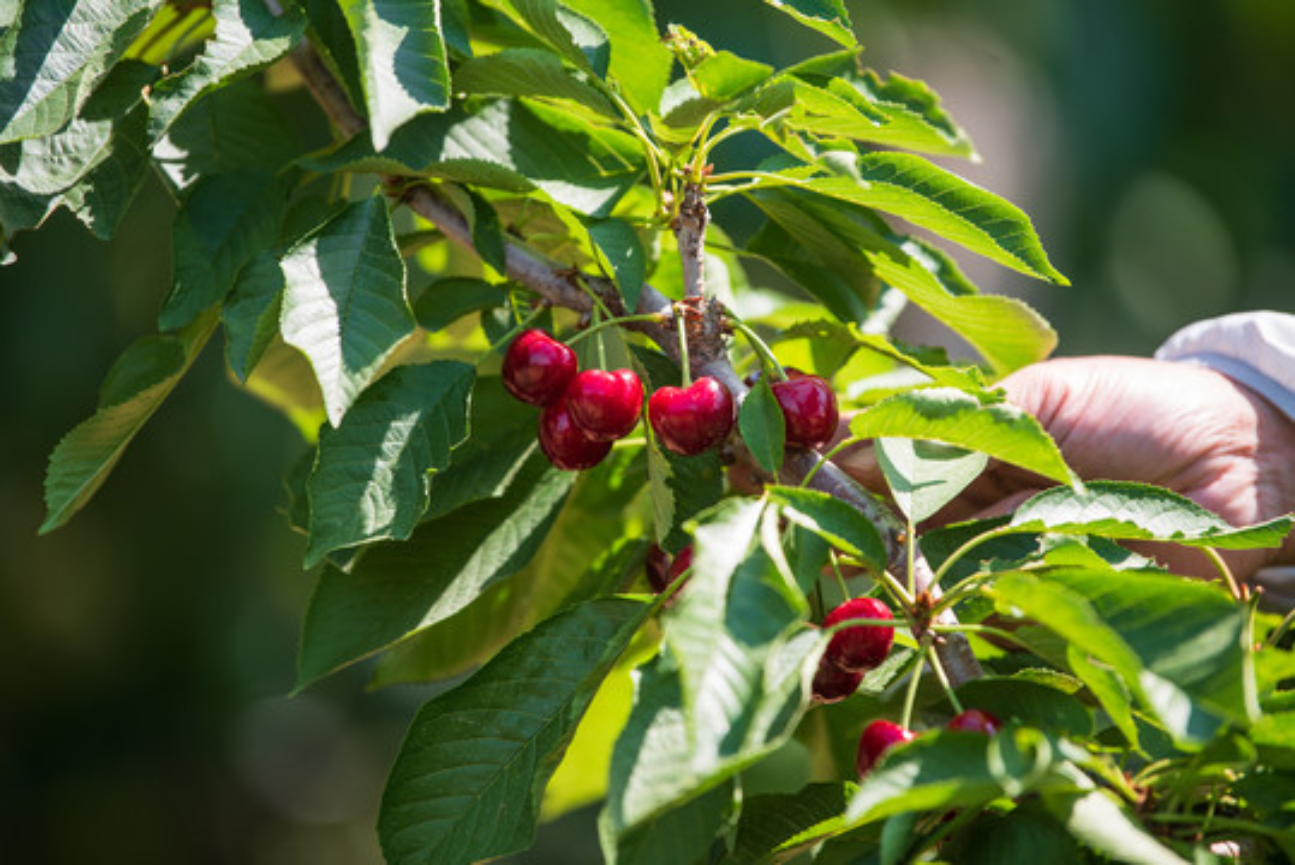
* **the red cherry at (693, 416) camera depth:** 20 inches.
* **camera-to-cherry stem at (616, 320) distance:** 21 inches.
